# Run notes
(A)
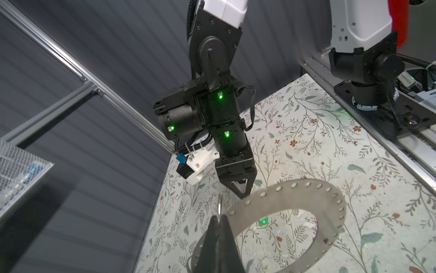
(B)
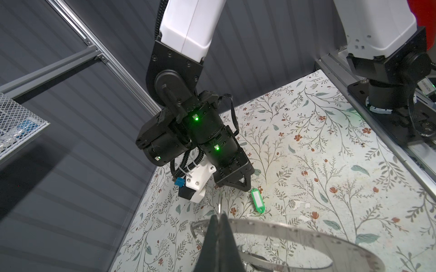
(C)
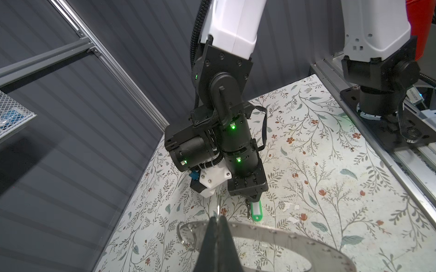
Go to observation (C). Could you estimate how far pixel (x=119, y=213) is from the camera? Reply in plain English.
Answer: I'd estimate 56.1 centimetres.
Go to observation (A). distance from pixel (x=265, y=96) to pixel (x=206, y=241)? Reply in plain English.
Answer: Just about 67.6 centimetres.
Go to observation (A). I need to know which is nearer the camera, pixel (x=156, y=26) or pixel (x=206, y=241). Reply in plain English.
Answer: The closer one is pixel (x=206, y=241).
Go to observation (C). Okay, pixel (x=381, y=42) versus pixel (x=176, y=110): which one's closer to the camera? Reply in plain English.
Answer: The nearer one is pixel (x=381, y=42).
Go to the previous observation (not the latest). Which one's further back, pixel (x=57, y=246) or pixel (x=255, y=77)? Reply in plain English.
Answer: pixel (x=255, y=77)
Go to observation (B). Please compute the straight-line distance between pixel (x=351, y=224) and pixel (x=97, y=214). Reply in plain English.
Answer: Somewhere around 65.2 centimetres.
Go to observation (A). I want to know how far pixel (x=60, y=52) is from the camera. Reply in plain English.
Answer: The depth is 57.5 centimetres.
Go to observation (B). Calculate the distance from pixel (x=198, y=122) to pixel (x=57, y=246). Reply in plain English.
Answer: approx 51.1 centimetres
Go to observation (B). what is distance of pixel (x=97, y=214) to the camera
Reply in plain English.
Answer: Somewhere near 48.7 centimetres.
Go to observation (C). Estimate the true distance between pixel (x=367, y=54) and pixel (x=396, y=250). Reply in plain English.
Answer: It comes to 26.7 centimetres.
